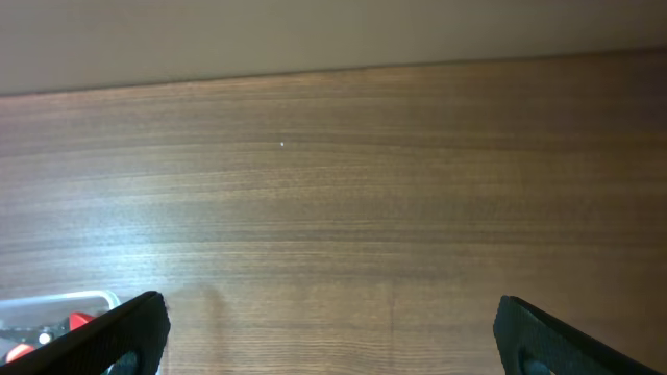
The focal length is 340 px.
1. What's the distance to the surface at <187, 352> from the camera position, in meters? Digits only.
0.386
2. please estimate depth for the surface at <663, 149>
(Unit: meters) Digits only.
0.419
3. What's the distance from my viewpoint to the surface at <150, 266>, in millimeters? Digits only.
417
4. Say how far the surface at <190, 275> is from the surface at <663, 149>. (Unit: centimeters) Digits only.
60.7
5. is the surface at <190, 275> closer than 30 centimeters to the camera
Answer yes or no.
No.
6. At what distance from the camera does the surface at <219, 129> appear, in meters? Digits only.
0.464
